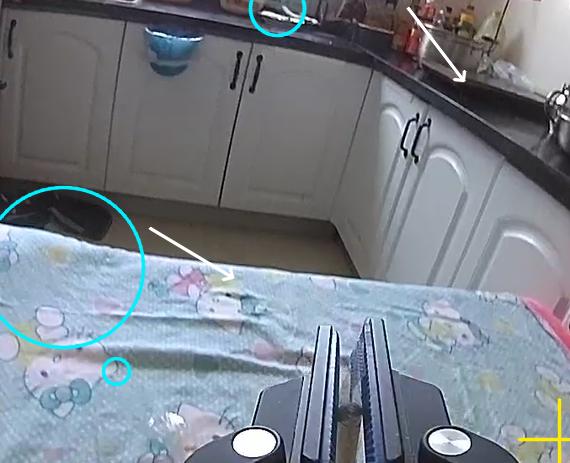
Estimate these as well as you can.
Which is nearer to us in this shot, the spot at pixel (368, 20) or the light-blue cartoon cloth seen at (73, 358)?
the light-blue cartoon cloth seen at (73, 358)

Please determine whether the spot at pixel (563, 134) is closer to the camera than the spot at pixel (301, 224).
yes

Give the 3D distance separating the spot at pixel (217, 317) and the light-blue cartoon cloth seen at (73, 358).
15.8 centimetres

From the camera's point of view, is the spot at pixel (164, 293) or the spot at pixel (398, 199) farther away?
the spot at pixel (398, 199)

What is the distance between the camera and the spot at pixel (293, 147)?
175.7 centimetres

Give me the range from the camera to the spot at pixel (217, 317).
52.8 centimetres

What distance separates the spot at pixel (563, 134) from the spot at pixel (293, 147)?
100.3 centimetres

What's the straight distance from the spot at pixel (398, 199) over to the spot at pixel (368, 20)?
96.3 centimetres

